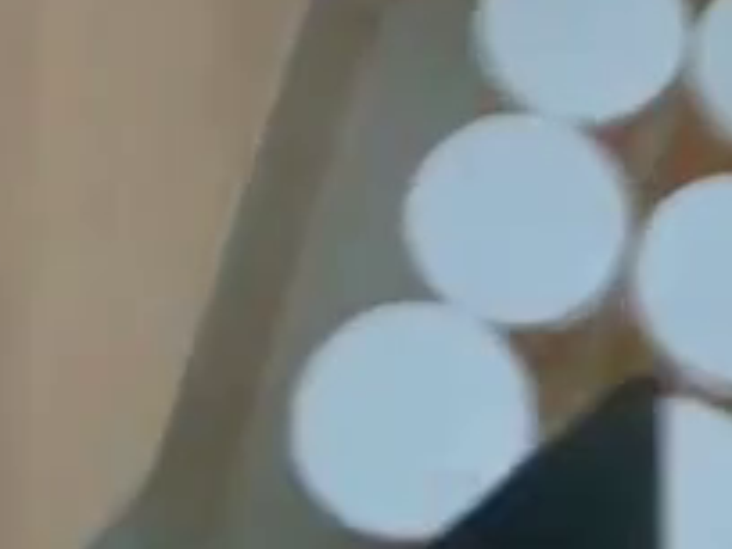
If you measured from the camera, would pixel (726, 278) or pixel (235, 274) be closer? Format: JSON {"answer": "pixel (726, 278)"}
What's the camera's distance to pixel (191, 400), in cm? Format: JSON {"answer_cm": 30.7}
Looking at this photo, is pixel (95, 19) farther from the camera than pixel (726, 310)? Format: JSON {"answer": true}
If you stretched a string from pixel (95, 19) straight to pixel (726, 278), how long would it be, in cm? Format: JSON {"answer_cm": 18.8}
Work out how far pixel (349, 87) is from the camera's viewpoint. I need it in cm. Format: JSON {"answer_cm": 31.8}
Camera-to-pixel (141, 191) range, in cm? Format: JSON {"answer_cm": 32.0}
